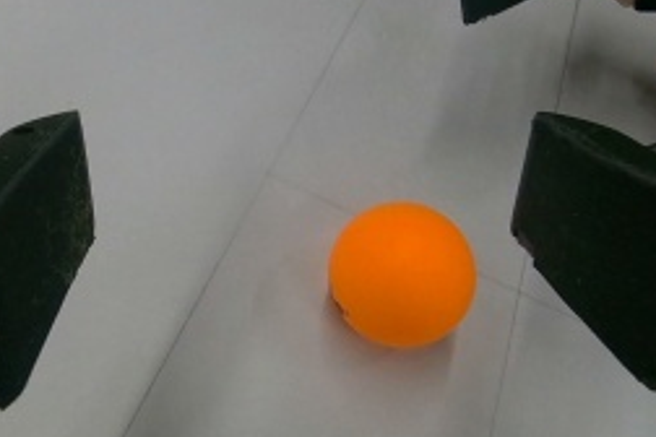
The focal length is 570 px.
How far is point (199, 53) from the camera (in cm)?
22.0
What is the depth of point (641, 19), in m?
0.287
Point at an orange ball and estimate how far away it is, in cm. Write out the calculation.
Location: (399, 258)
Edges: (329, 275), (475, 275)
Size in pixels = 475 - 329 = 146 px
True size: about 3.8 cm
Distance from the camera = focal length * true size / size in pixels = 570 * 3.8 / 146 = 14.8 cm
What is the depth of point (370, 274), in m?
0.143
